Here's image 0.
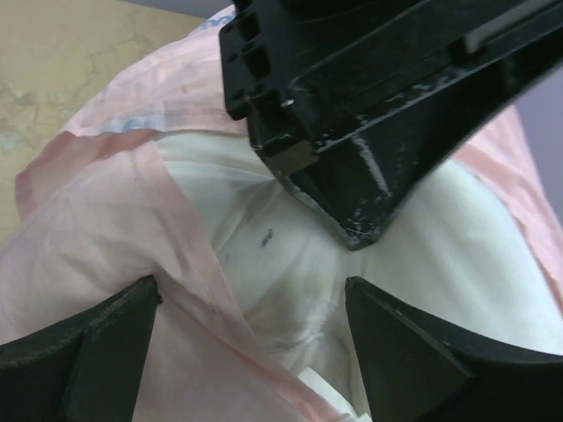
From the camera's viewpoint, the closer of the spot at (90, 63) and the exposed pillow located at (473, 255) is the exposed pillow located at (473, 255).
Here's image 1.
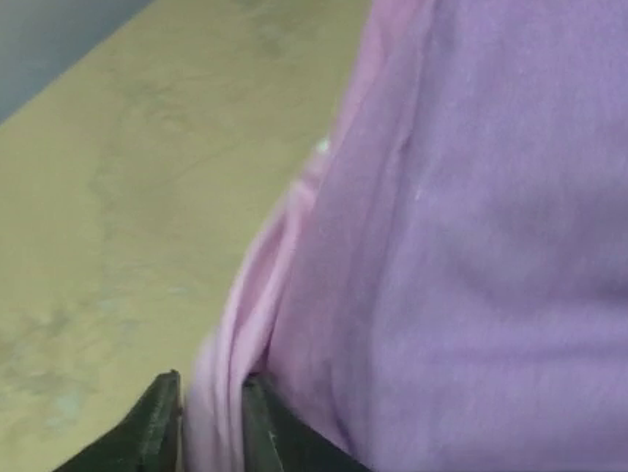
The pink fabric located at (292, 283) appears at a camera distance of 16.8 centimetres.
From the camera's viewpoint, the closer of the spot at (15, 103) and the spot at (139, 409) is the spot at (139, 409).
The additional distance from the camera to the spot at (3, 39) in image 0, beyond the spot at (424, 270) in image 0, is 19.5 centimetres.
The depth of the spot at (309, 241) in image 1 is 17.6 centimetres.
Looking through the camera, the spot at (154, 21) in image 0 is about 47.4 centimetres away.
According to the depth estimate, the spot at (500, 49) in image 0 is 7.8 centimetres from the camera.
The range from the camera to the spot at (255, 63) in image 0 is 9.1 centimetres.
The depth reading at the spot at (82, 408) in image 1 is 33.4 centimetres.
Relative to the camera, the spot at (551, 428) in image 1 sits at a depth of 18.4 centimetres.
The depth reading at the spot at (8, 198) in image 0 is 28.0 centimetres.
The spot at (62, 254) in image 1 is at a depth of 38.4 centimetres.
